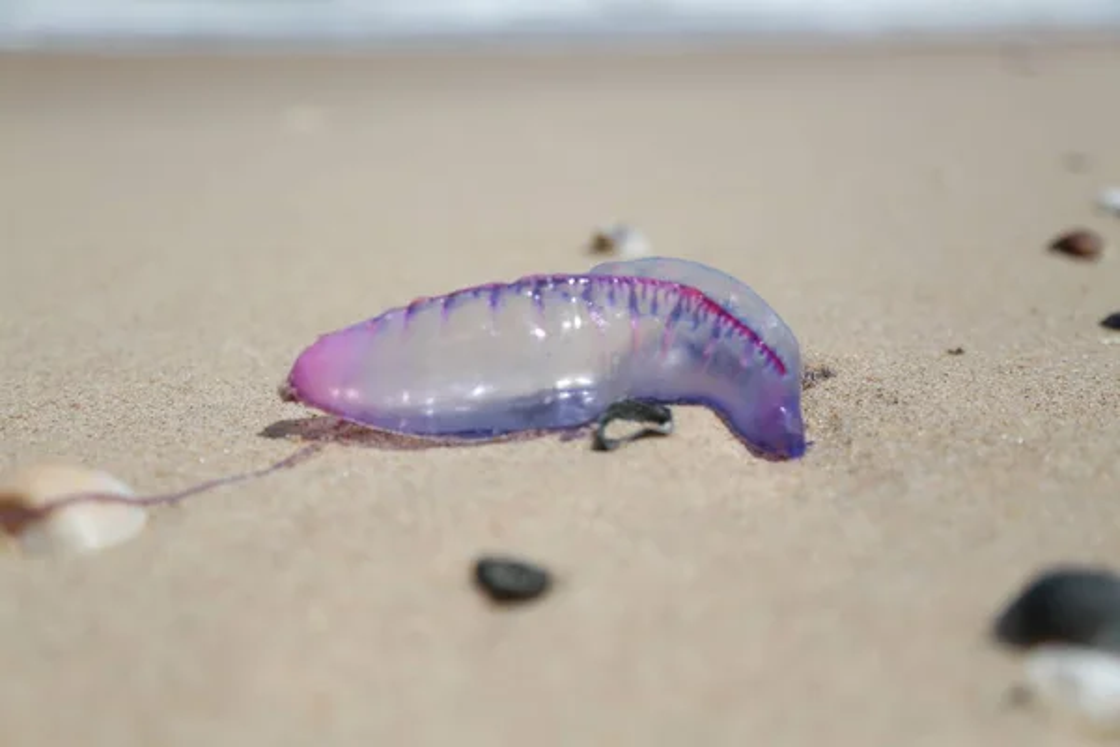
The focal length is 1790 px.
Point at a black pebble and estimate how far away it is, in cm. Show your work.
Location: (510, 579)
Endpoints: (475, 572), (549, 585)
Size in the image = sqrt((549 - 475)^2 + (585 - 572)^2) = 75 px
Physical size: about 1.7 cm
Depth = focal length * physical size / size in the image = 1790 * 1.7 / 75 = 40.6 cm
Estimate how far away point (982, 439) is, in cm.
47.7
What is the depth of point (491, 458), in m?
0.466
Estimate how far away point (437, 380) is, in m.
0.472
